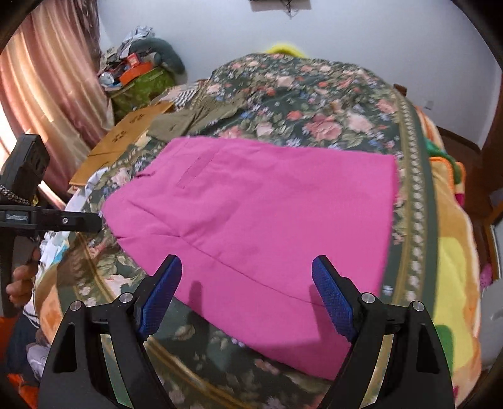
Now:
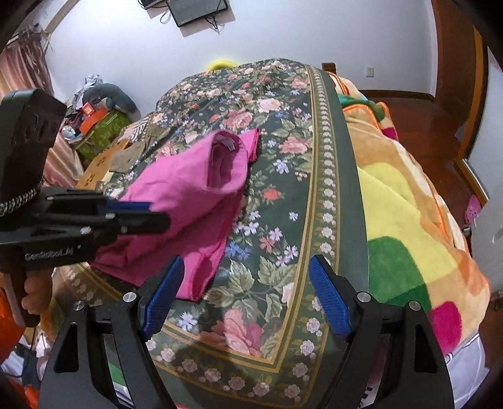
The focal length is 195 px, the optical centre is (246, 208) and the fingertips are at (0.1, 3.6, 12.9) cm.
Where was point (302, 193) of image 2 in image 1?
[395, 260]
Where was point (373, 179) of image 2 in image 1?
[445, 255]
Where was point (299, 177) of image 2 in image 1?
[396, 240]
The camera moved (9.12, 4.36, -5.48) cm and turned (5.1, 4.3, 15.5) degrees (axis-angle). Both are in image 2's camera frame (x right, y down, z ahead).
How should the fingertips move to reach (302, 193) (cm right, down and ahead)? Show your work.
Same point in image 1: (395, 260)
Lens distortion: too large to triangulate
Depth ≈ 21.4 cm
Right of the camera ≈ 6.4 cm
Down from the camera ≈ -1.8 cm
Offset = (right, down, depth) − fingertips = (6.4, -1.8, 21.4) − (0.1, 3.6, 12.9) = (6.3, -5.4, 8.5) cm
Is that point where the fingertips would close? no
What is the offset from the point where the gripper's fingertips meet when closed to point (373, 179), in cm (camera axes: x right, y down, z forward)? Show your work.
Same point in image 1: (445, 255)
Lens distortion: too large to triangulate
Depth ≈ 21.3 cm
Right of the camera ≈ 16.7 cm
Down from the camera ≈ -3.9 cm
Offset = (right, down, depth) − fingertips = (16.7, -3.9, 21.3) − (0.1, 3.6, 12.9) = (16.6, -7.5, 8.4) cm
Is that point where the fingertips would close? no
